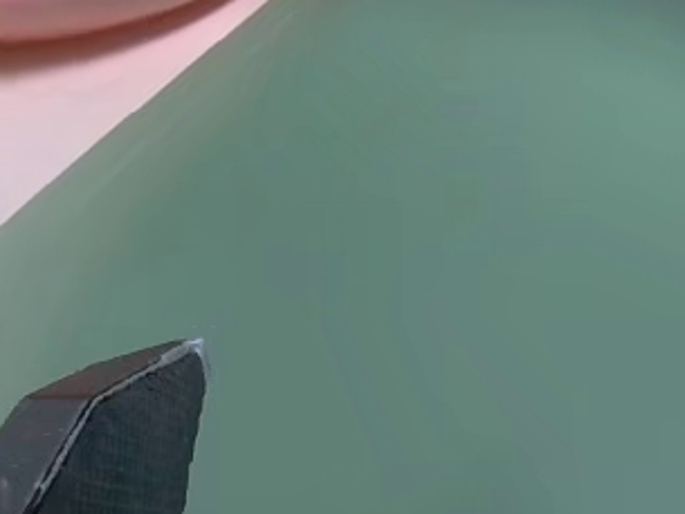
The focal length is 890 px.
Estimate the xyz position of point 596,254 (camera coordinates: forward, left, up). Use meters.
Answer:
(0.185, -0.054, 0.000)

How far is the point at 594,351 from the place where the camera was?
167 millimetres

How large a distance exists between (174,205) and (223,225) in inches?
0.49

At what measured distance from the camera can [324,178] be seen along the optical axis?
0.200 metres

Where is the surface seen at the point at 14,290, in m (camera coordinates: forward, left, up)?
(0.178, 0.063, -0.007)

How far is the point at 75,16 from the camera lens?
8.91 inches

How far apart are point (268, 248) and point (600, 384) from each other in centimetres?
7.3

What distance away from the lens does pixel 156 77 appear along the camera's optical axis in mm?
229

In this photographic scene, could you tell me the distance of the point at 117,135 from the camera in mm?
211

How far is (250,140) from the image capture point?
0.209 meters

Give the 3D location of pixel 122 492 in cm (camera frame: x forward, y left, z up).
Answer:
(8.0, 1.9, -2.1)

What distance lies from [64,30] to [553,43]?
0.126m

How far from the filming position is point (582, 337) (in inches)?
6.67

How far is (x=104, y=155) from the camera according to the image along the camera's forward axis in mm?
206

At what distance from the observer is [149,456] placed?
0.087 metres
